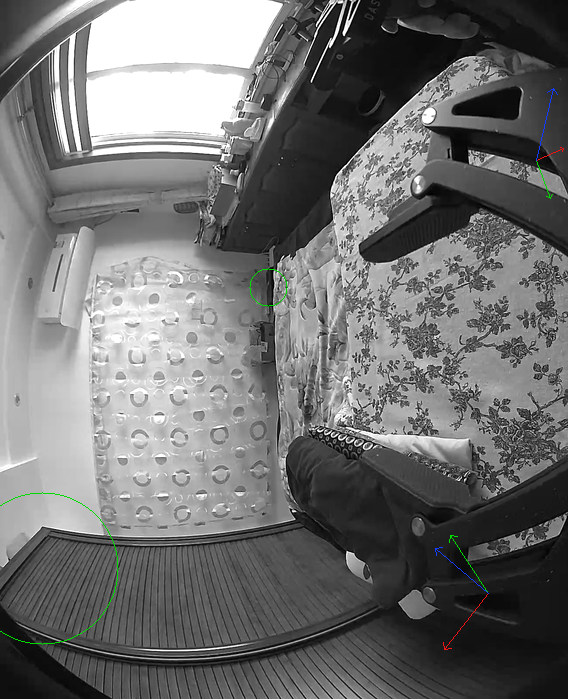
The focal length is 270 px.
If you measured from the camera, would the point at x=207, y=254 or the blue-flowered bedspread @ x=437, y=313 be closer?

The blue-flowered bedspread @ x=437, y=313

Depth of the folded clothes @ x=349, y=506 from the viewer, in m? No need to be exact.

0.3 meters

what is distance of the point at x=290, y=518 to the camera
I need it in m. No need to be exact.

2.0 meters

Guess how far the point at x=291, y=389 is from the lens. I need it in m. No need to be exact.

1.3 meters

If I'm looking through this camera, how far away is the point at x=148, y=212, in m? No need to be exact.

1.9 meters

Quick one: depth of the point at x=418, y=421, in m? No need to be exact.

0.3 meters

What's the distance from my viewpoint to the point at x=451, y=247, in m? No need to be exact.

0.3 meters

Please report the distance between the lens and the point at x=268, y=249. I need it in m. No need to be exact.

2.3 meters

